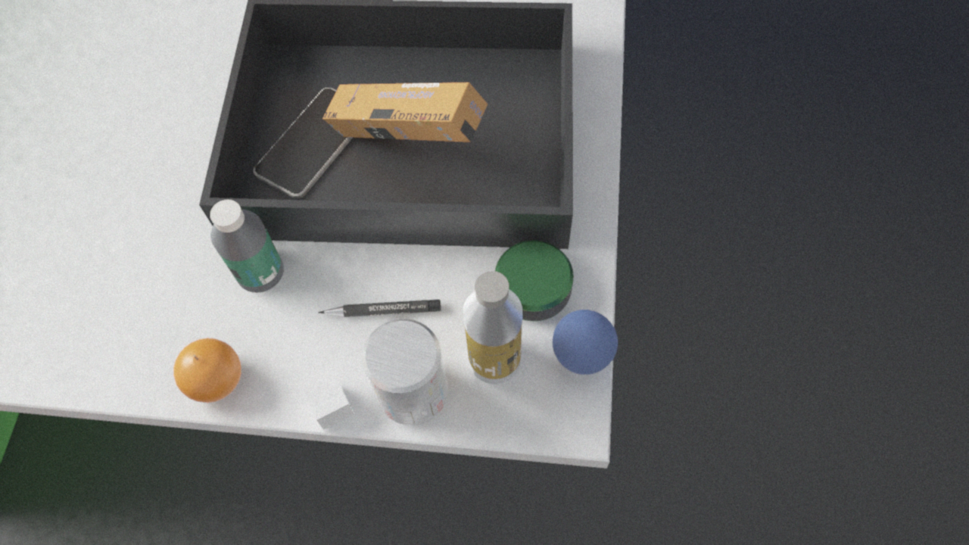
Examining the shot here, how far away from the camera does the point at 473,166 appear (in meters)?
0.99

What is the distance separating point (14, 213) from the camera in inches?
38.50

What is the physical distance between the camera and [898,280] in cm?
177.3

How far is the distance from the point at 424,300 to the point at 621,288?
3.133 feet

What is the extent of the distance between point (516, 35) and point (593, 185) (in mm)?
227

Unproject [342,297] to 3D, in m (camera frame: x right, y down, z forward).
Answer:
(-0.157, 0.028, 0.916)

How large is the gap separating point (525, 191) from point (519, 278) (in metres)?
0.13

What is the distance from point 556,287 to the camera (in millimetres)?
876

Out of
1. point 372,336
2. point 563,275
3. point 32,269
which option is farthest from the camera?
point 32,269

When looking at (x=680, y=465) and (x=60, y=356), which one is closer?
(x=60, y=356)

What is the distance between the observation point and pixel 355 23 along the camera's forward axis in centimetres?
104.0

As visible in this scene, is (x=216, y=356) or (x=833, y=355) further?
(x=833, y=355)

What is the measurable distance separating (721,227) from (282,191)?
3.802 feet

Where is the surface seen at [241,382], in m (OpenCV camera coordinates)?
(-0.257, 0.116, 0.874)

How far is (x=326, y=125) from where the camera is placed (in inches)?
39.78

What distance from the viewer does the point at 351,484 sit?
1.61m

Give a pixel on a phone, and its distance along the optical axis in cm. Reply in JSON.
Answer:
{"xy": [303, 150], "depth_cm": 99.4}

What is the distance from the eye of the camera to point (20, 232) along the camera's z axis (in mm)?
966
